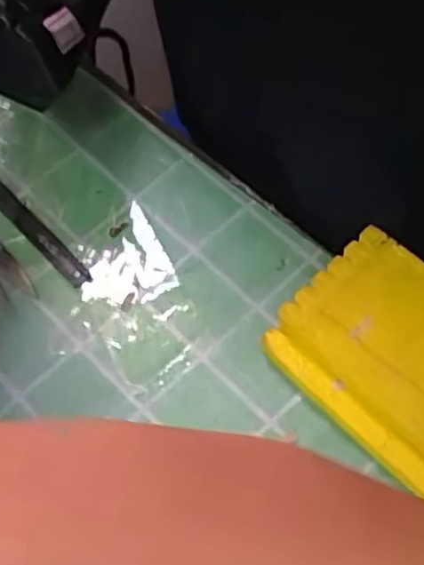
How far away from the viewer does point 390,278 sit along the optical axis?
0.986 feet

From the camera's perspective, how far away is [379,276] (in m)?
0.301

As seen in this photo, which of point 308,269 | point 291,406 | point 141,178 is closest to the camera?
point 291,406

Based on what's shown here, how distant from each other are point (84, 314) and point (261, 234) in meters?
0.102

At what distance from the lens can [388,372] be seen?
0.279m

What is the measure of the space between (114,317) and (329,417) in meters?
0.121

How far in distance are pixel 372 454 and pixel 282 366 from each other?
0.059 metres

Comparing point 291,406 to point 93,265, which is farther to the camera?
point 93,265

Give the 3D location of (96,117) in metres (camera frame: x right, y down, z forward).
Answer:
(-0.066, -0.093, 0.397)

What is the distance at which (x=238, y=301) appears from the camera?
0.331m

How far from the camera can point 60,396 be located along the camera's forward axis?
1.036ft

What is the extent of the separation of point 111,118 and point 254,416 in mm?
199

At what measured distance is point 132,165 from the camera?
0.382 m

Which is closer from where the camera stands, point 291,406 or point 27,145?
point 291,406

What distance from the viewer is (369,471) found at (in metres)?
0.282

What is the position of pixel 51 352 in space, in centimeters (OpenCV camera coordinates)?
(-8.1, 3.6, 32.9)

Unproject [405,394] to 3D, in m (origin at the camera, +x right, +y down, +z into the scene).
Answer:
(0.085, 0.049, 0.274)

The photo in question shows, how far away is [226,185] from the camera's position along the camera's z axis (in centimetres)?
36.8

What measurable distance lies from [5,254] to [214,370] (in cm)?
13.2

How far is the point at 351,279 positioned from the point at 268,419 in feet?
0.252

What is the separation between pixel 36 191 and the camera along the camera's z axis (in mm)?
380

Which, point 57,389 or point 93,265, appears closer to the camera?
point 57,389

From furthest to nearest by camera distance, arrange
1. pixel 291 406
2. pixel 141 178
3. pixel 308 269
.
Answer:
pixel 141 178 → pixel 308 269 → pixel 291 406
